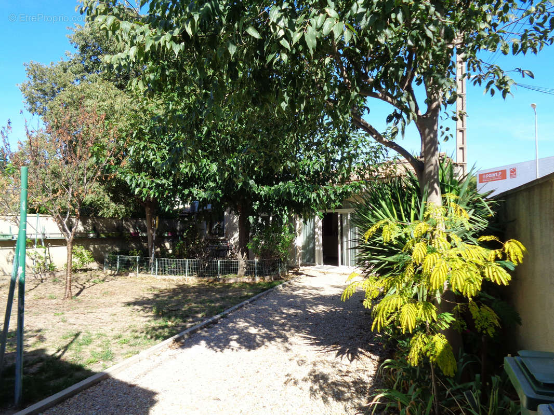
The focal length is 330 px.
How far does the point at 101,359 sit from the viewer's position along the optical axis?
4.64m

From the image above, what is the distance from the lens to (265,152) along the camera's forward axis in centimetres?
540

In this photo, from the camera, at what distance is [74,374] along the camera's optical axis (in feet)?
13.7

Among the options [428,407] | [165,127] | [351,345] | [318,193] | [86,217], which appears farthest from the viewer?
[86,217]

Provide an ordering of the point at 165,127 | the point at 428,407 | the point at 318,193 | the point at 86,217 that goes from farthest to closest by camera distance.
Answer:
the point at 86,217 > the point at 318,193 > the point at 165,127 > the point at 428,407

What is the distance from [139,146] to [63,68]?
1577 centimetres

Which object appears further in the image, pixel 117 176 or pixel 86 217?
pixel 86 217

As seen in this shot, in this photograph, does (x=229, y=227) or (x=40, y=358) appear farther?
(x=229, y=227)

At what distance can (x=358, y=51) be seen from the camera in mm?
4066

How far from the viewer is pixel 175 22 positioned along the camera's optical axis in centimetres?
355

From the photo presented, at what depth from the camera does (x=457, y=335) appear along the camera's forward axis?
373 cm

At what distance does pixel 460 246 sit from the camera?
271 centimetres

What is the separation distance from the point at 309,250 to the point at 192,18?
1231cm

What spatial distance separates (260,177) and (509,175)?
1709 cm

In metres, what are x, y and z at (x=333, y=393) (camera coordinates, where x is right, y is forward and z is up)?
(0.67, 3.91, -2.20)

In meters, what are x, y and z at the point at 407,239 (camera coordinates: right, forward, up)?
(1.42, 3.62, -0.35)

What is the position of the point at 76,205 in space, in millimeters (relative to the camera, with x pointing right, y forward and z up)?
(-5430, 8984, 49)

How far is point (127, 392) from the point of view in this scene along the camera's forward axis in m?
3.85

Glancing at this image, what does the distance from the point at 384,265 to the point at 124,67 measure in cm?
391

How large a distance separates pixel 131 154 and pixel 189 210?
8448 mm

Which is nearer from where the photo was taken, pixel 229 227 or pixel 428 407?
pixel 428 407

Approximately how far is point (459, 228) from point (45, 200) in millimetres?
8357

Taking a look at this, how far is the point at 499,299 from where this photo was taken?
3496mm
